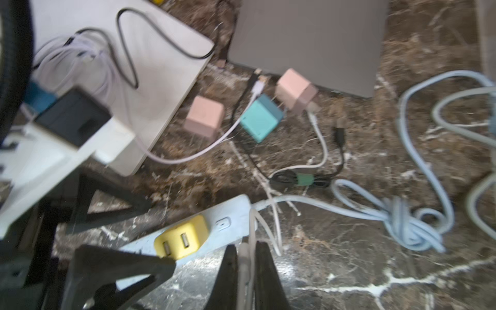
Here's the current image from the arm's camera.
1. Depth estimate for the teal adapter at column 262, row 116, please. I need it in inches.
9
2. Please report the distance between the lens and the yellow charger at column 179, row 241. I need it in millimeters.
160
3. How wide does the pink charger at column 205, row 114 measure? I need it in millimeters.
43
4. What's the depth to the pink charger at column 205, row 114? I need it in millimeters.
224
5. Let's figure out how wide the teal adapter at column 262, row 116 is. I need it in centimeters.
5
